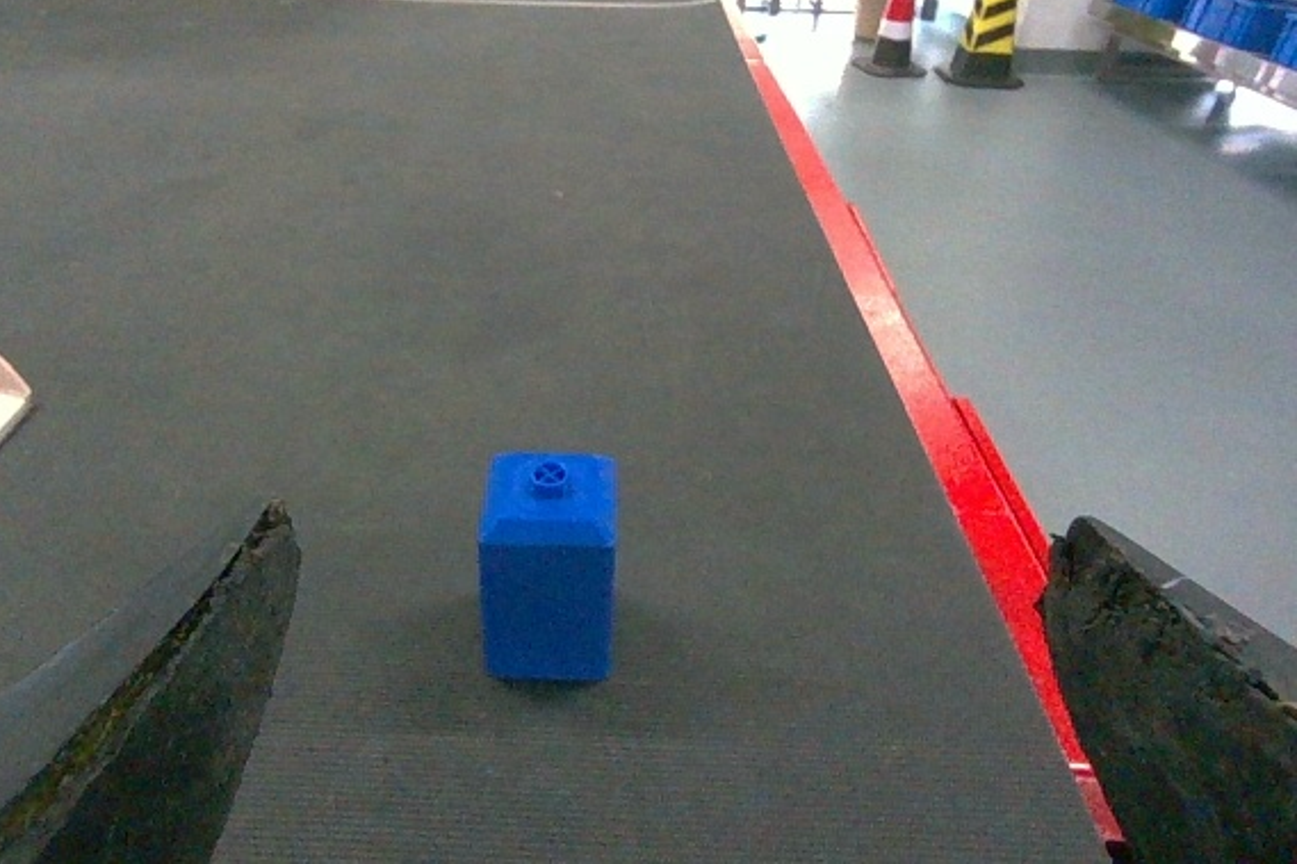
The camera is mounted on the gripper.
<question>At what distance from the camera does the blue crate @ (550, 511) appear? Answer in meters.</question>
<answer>Roughly 0.305 meters.</answer>
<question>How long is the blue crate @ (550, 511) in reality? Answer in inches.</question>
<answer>It's 3.3 inches long.</answer>
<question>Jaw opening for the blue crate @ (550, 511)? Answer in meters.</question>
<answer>It's about 0.045 meters across.</answer>
